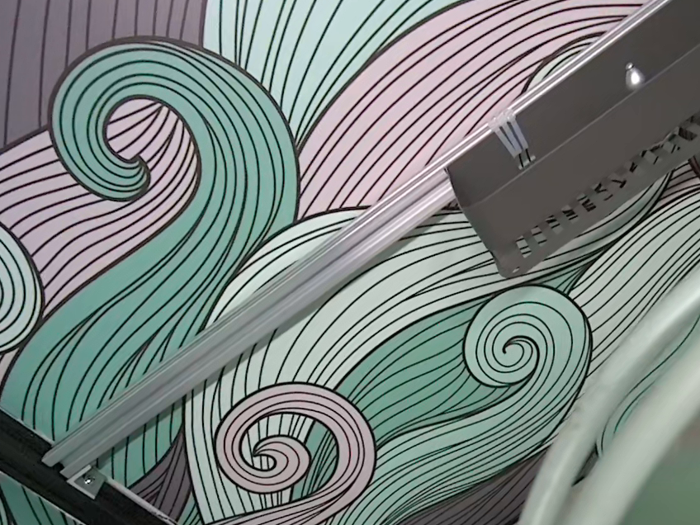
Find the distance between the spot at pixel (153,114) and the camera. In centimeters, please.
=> About 53.1 centimeters
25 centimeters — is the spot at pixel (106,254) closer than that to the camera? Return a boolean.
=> False
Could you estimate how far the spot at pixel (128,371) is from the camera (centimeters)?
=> About 62.1 centimeters
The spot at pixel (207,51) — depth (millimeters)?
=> About 510 millimeters
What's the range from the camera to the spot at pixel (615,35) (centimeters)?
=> About 44.2 centimeters
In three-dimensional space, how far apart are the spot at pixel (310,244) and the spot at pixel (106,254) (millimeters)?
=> About 173 millimeters
